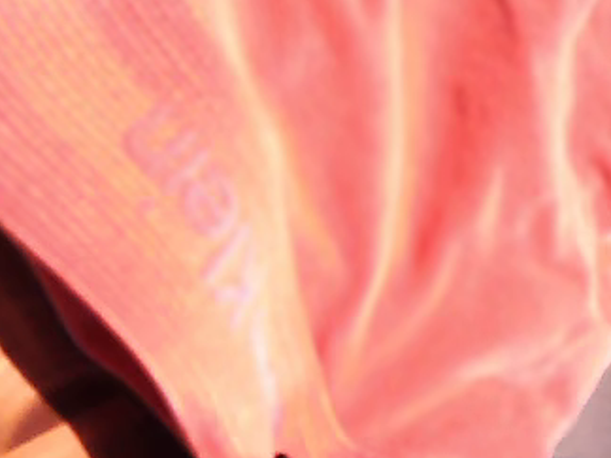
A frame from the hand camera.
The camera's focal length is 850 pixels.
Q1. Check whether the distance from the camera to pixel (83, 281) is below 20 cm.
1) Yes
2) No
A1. 1

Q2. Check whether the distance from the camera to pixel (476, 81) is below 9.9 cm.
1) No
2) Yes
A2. 1

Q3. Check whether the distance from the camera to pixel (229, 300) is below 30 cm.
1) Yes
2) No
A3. 1

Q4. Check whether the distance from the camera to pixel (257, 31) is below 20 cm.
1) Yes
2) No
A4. 1

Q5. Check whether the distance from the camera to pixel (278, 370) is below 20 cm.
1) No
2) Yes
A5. 2

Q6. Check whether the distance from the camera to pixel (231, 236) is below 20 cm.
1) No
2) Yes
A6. 2

